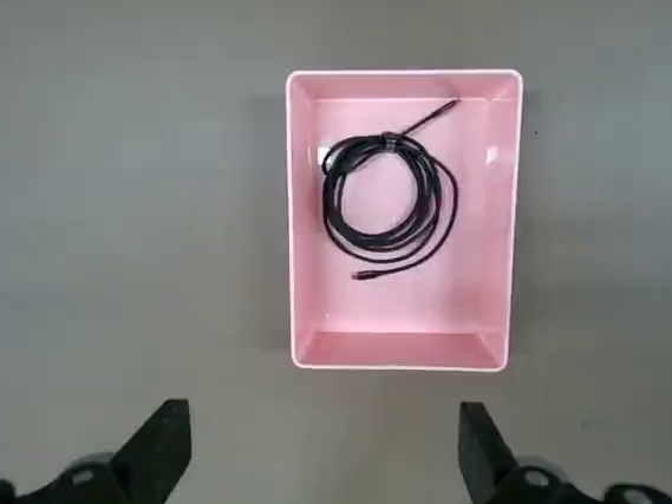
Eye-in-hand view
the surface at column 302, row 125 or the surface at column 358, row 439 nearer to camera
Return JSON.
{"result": "surface at column 302, row 125"}
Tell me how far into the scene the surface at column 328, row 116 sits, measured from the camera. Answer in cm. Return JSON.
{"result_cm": 57.4}
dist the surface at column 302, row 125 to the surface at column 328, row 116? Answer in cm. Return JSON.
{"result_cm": 6.2}
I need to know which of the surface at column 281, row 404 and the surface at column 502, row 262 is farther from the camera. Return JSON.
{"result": "surface at column 281, row 404"}
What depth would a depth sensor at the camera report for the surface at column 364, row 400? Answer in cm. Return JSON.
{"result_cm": 62.2}
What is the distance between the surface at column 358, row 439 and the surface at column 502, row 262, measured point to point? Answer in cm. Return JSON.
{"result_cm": 31.6}
